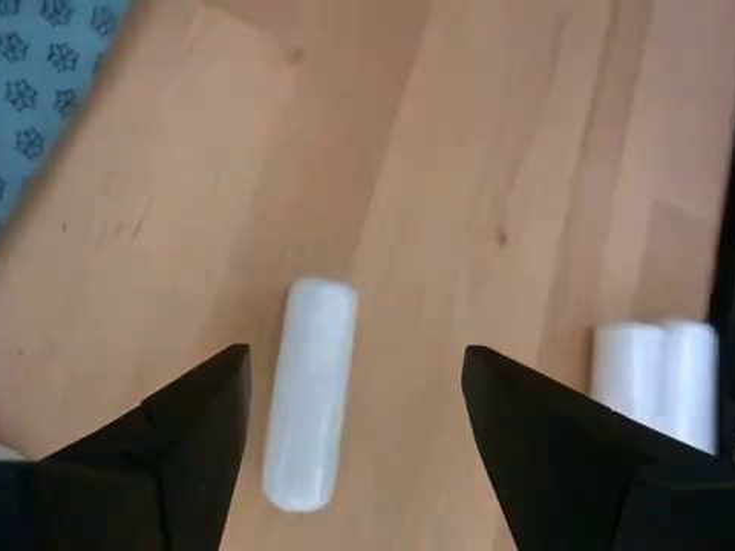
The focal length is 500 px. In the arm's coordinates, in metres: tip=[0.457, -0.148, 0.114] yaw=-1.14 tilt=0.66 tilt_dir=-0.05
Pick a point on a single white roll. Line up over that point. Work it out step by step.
Single white roll: at (313, 391)
Where the gripper would land: (253, 379)
Gap right in the picture ~ 0.019 m
Gap up in the picture ~ -0.004 m
Picture right, in the arm's axes = (cos(yaw), sin(yaw)) = (cos(-1.14), sin(-1.14)) = (0.418, -0.909)
Picture up, in the arm's axes = (-sin(yaw), cos(yaw)) = (0.909, 0.418)
Move = gap right * picture right + gap up * picture up = 0.019 * (0.418, -0.909) + (-0.004) * (0.909, 0.418) = (0.004, -0.019) m
New position = tip + move = (0.457, -0.148) + (0.004, -0.019) = (0.461, -0.167) m
Distance to move = sqrt(0.004**2 + (-0.019)**2) = 0.019 m
Lined up already (within 0.02 m)? 0.019 < 0.02, so yes
